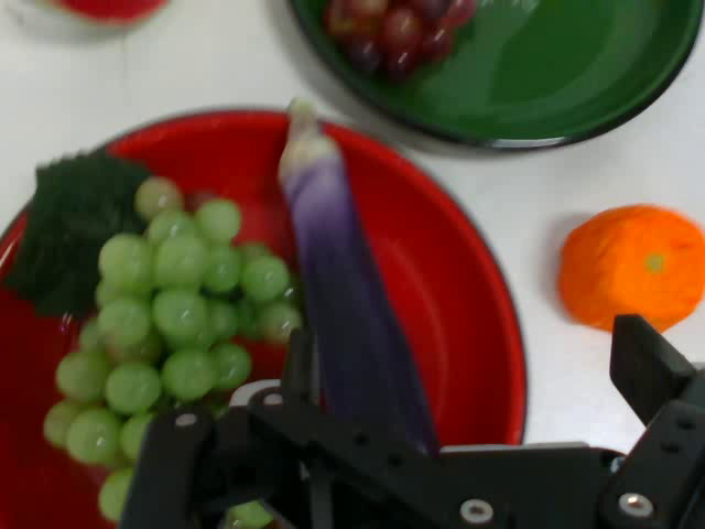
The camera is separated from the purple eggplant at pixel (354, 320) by 280mm.
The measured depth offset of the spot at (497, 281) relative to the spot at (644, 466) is 197mm.
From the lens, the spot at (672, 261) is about 299mm away.
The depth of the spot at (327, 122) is 315mm.
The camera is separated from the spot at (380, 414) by 270mm.
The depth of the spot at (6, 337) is 291mm.
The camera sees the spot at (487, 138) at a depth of 319mm.
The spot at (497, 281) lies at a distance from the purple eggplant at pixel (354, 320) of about 69mm.
